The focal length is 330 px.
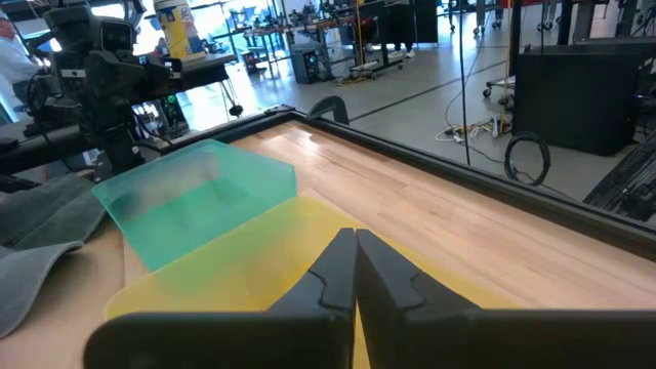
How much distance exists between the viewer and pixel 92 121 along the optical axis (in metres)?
0.590

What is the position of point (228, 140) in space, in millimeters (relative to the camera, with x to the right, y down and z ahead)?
(-215, -99, 725)

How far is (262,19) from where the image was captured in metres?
4.533

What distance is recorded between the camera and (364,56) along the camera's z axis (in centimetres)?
468.7

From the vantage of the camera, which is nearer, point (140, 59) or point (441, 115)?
point (140, 59)

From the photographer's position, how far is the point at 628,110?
181.9 cm

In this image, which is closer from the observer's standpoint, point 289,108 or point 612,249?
point 612,249

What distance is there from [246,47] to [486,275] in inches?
195.23

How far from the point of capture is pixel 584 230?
0.306 meters

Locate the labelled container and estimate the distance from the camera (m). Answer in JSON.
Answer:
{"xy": [176, 25], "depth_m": 1.066}

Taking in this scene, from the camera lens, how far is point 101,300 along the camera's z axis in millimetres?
353

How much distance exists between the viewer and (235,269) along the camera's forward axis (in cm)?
35.6

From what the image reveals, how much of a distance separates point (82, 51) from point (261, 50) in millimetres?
4585

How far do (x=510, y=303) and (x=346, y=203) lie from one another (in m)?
0.220

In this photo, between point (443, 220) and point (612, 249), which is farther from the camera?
point (443, 220)

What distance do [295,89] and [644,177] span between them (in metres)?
3.715

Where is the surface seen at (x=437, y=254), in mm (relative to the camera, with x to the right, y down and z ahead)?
(107, 66, 320)

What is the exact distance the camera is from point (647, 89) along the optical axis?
1845 millimetres
